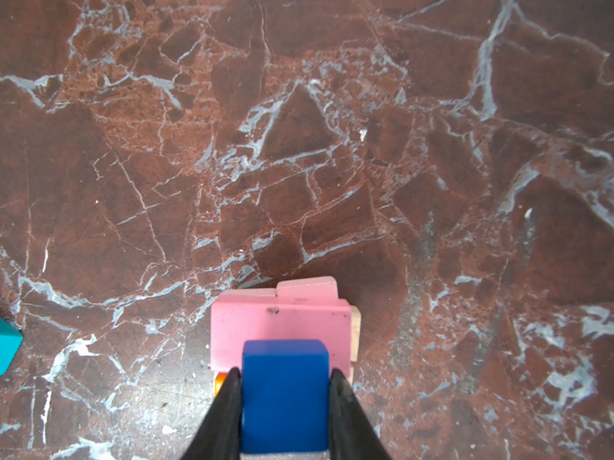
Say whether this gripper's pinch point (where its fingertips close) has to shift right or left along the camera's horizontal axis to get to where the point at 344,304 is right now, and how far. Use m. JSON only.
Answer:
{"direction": "right", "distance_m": 0.026}

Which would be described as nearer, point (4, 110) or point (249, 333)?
point (249, 333)

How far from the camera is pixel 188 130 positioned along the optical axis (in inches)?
5.99

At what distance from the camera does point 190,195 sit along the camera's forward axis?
0.500ft

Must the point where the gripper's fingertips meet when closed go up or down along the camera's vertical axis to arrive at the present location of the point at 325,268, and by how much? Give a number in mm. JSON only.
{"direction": "up", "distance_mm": 29}

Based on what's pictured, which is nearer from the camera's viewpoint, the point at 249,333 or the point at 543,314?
the point at 249,333

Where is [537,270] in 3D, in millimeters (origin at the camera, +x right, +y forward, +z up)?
(130, 161, -21)

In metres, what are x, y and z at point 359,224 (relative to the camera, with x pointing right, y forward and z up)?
(0.030, 0.157, 0.003)

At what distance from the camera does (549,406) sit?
16.2cm

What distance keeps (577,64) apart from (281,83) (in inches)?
6.57

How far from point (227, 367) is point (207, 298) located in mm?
53

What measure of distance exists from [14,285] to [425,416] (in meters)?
0.265

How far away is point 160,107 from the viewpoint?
0.151 metres

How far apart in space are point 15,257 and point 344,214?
20.8cm

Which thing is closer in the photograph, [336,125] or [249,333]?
[249,333]

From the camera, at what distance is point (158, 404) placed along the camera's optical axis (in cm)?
15.2

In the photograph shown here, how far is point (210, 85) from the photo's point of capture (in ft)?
0.501

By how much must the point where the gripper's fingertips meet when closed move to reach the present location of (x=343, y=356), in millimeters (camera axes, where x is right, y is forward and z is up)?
(25, 18, 1)

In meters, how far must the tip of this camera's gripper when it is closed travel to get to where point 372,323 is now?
0.080

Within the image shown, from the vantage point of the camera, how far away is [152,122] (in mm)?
151

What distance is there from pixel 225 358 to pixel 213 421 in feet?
0.146

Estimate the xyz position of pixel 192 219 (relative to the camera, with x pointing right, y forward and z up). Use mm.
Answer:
(-70, 153, 6)

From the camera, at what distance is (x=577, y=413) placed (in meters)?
0.163

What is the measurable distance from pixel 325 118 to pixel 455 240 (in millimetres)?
101

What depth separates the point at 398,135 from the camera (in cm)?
15.8
